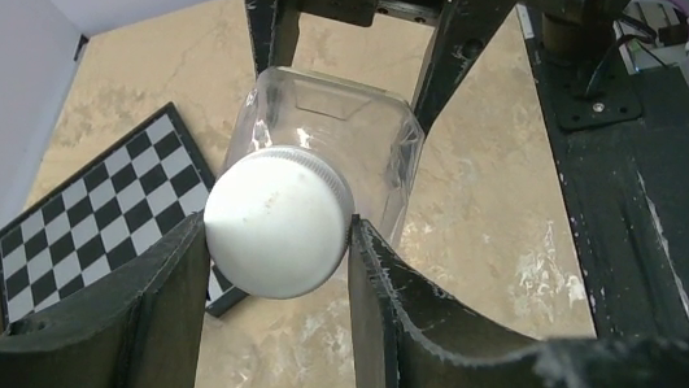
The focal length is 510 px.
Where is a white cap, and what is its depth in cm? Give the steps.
Pixel: (279, 209)
Endpoints: (261, 295), (292, 147)
Size in pixels = √((292 - 261)² + (295 - 147)²) = 151 px
Real size ≈ 4.2 cm
Distance = focal length · real size / size in pixels = 510 · 4.2 / 151 = 14.2 cm
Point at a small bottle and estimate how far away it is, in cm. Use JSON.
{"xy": [279, 240], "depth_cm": 13.5}
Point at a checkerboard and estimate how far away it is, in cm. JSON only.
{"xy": [152, 179], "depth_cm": 63.1}
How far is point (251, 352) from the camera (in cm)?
48.6
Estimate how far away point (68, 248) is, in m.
0.623
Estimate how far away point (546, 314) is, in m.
0.408
